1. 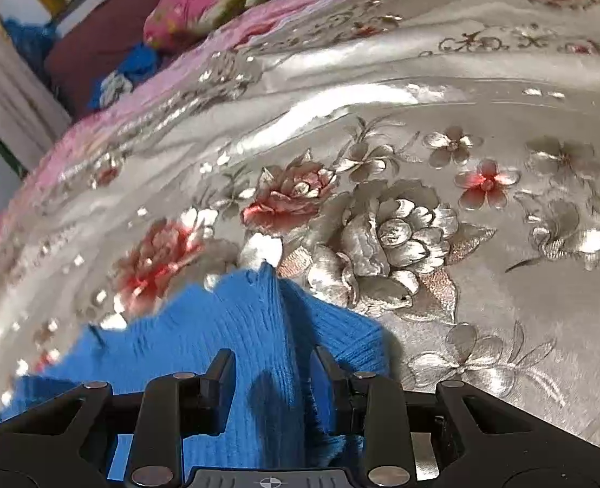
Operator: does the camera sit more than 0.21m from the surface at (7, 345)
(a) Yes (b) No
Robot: a
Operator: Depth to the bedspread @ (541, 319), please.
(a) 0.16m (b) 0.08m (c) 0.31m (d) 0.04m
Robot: a
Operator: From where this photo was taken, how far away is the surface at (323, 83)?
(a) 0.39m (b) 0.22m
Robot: a
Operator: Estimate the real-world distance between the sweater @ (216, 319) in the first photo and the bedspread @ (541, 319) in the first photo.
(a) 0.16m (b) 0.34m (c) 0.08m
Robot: a
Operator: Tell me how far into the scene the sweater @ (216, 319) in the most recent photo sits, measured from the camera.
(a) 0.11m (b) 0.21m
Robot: b
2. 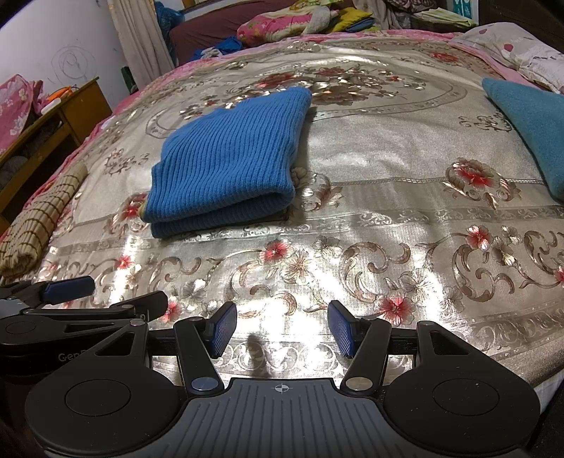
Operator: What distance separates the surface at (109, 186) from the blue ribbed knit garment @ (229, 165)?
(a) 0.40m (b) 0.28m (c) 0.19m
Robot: b
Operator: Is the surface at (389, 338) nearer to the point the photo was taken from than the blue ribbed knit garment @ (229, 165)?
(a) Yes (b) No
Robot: a
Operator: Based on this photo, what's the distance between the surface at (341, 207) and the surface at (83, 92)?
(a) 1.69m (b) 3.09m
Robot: a
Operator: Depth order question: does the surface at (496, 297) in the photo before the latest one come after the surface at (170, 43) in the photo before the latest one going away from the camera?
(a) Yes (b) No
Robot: b
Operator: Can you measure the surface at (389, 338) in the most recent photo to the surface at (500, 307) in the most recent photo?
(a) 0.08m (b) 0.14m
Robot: b
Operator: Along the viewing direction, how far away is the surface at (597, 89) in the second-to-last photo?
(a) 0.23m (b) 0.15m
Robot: a
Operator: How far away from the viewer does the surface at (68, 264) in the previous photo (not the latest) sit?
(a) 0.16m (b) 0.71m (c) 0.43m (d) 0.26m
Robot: c
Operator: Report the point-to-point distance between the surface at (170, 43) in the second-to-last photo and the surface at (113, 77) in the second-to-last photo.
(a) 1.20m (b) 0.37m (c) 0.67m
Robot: b
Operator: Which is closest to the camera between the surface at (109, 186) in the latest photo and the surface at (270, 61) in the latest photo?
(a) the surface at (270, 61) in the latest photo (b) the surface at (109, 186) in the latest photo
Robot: b
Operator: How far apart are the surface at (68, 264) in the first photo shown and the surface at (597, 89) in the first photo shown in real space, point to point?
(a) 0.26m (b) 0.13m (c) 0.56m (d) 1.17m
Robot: c
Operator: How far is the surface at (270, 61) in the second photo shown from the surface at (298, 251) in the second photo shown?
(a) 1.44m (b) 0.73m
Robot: b
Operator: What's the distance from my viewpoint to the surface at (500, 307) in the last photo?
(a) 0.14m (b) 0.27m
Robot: a
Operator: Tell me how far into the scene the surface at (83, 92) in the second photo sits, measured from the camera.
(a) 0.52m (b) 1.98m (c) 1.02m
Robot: c
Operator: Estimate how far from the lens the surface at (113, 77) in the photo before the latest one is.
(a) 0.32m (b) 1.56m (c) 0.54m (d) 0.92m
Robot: b
